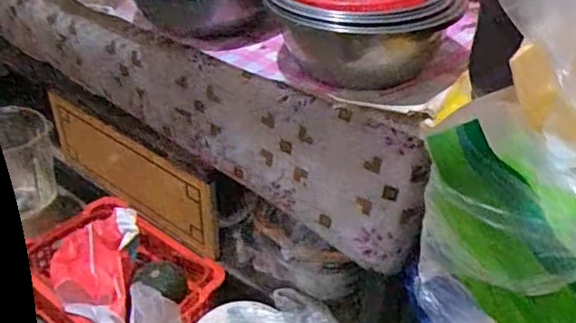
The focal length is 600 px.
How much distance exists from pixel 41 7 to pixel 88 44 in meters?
0.176

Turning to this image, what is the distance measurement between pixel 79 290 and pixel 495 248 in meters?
0.940

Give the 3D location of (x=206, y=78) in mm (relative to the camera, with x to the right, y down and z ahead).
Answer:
(-113, -115, 822)

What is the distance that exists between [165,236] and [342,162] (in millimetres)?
560

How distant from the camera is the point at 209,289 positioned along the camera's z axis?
108.3 centimetres

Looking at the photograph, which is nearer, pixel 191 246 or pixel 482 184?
pixel 482 184

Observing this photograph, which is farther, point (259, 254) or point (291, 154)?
point (259, 254)

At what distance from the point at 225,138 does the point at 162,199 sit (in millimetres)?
326

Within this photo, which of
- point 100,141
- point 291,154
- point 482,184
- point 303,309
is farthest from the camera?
point 100,141

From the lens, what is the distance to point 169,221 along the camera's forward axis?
1.139m

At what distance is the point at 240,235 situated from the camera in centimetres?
100.4

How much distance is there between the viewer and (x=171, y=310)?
91.3 cm

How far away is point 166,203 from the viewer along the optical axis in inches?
44.01

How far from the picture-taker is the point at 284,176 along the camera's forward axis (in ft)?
2.586

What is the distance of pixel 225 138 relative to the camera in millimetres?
850

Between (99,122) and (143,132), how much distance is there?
143mm

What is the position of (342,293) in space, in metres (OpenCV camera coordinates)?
(0.084, 0.203, 0.916)

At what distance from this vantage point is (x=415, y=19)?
61.4 centimetres

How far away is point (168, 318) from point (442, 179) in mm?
775

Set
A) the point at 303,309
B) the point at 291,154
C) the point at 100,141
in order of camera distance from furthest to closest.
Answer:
the point at 100,141, the point at 303,309, the point at 291,154

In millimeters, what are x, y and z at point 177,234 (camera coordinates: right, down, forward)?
(-210, 138, 1132)

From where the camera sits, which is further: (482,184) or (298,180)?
(298,180)

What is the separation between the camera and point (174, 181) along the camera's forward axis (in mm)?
1066
